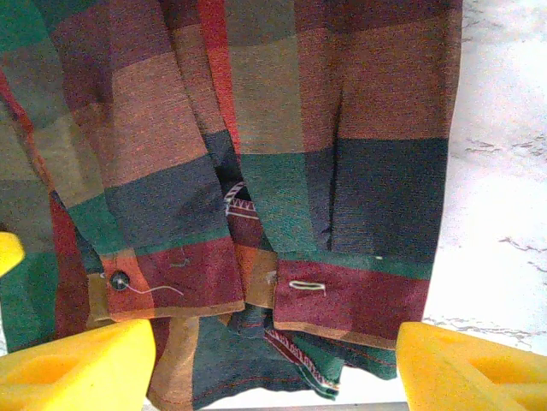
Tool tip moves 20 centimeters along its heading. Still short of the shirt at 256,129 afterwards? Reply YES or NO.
NO

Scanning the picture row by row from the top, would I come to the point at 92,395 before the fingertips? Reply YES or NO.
NO

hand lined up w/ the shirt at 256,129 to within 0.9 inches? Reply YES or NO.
NO

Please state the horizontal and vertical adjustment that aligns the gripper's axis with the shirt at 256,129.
left by 0.9 centimeters; up by 3.9 centimeters

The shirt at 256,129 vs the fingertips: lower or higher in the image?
higher

